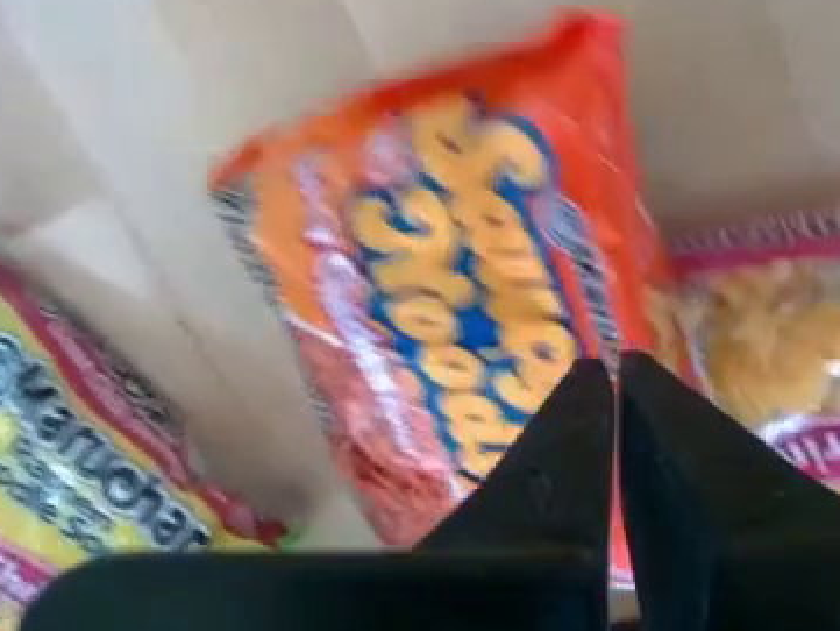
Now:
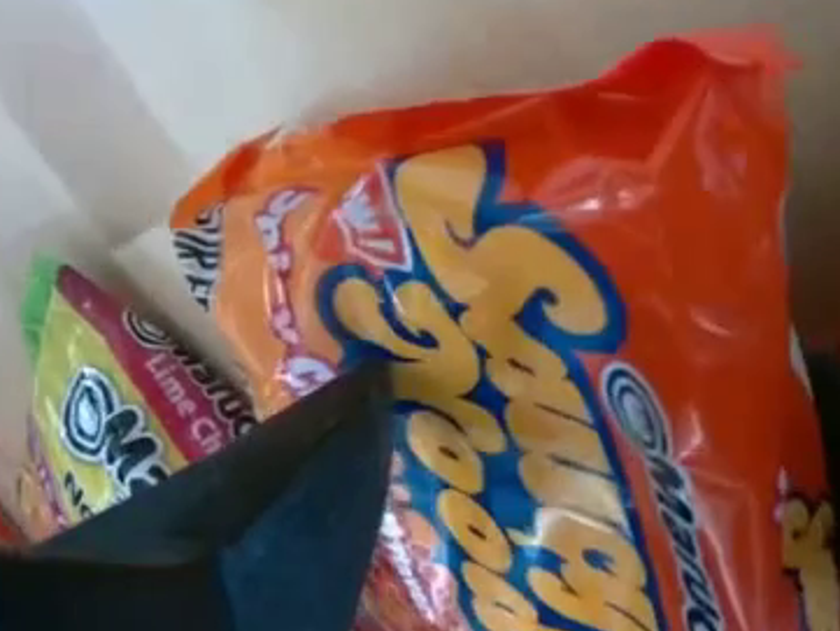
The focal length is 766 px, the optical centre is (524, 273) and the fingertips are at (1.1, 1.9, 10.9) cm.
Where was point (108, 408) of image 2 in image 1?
[15, 363]
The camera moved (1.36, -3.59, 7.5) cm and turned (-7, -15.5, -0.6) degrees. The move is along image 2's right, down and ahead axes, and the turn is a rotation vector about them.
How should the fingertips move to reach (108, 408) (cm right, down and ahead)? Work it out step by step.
Same point in image 1: (15, 363)
Lens distortion: small
With the camera's turn undone = (15, 363) rotated by (7, 15.5, 0.6) degrees = (275, 260)
Parallax in x = 275 - 108 = 167 px
Pixels from centre = 275 - 524 = -249 px
Depth = (focal length * move right - pixels from centre * move ahead) / parallax = (766 * 1.36 - (-249) * 7.5) / 167 = (1041.76 - (-1867.5)) / 167 = 2909.26 / 167 = 17.4 cm
Right of the camera = (x - centre x) * depth / focal length = (108 - 524) * 17.4 / 766 = -9.4 cm
Down from the camera = (y - centre y) * depth / focal length = (408 - 273) * 17.4 / 766 = 3.1 cm
Offset = (right, down, depth) - fingertips = (-9.4, 3.1, 17.4) - (1.1, 1.9, 10.9) = (-10.5, 1.2, 6.5) cm
Is that point where the fingertips would close? no
